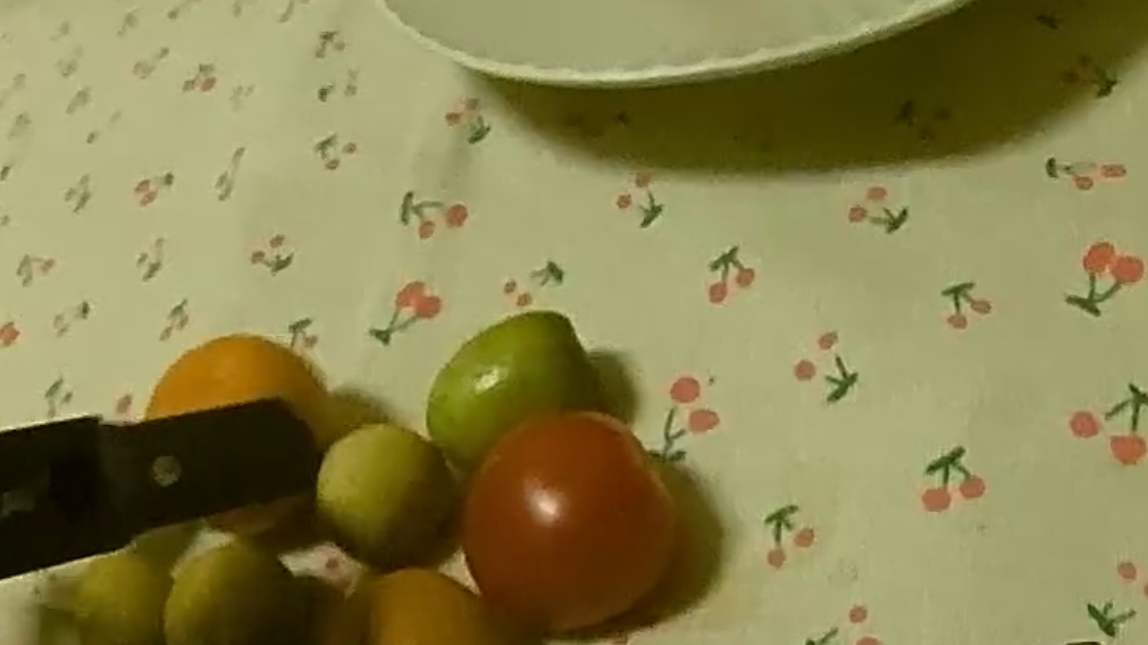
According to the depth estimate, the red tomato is 8 inches from the camera.
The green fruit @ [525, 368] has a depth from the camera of 9 inches.
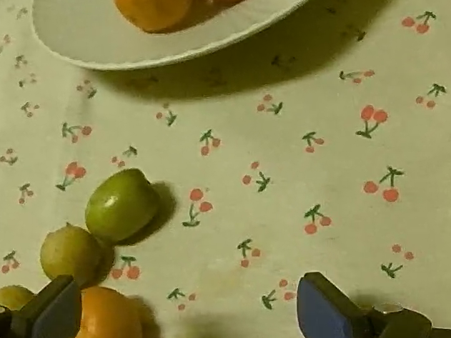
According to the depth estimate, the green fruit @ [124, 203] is 9 inches from the camera.
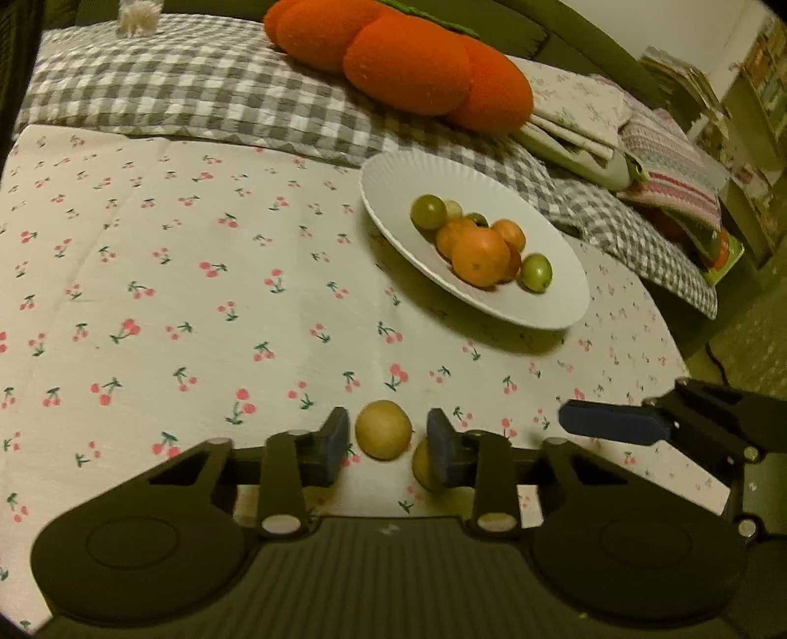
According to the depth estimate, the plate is 11 inches from the camera.
